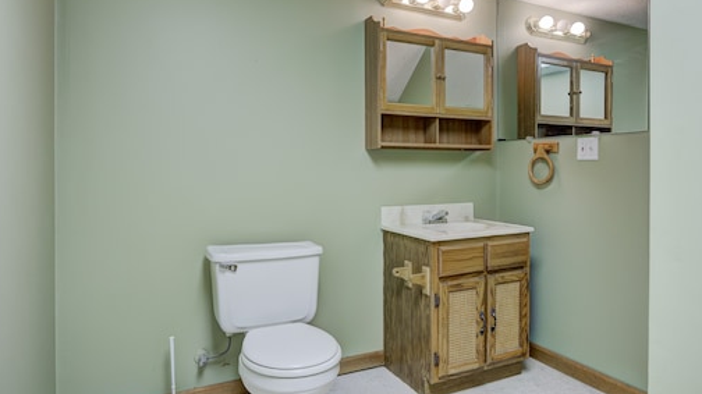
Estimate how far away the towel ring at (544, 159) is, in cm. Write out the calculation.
Edge pixels: (545, 141), (538, 187)
True span ≈ 26.9 cm
Apparent span = √((545 − 538)² + (187 − 141)²) = 47 px
Focal length ≈ 460 px
Distance from the camera = focal length × true span / apparent span = 460 × 26.9 / 47 = 263.3 cm
